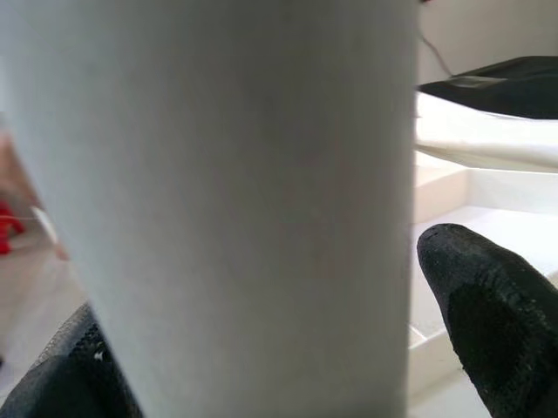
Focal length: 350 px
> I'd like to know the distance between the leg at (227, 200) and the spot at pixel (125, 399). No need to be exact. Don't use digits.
two inches
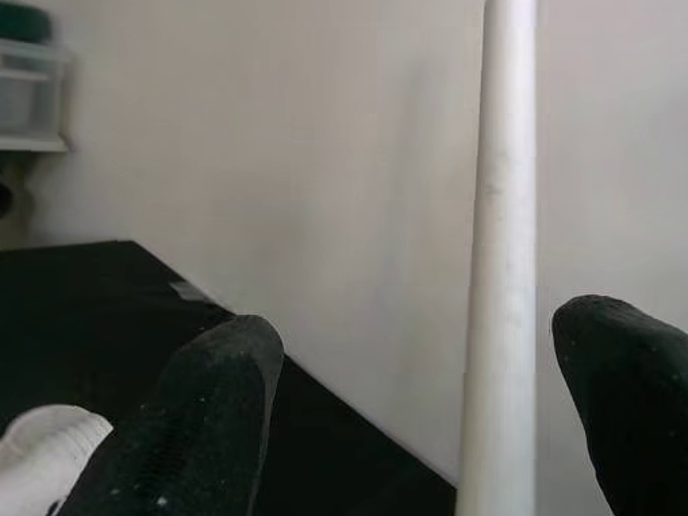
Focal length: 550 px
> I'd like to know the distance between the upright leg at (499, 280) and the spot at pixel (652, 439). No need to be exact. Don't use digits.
two inches
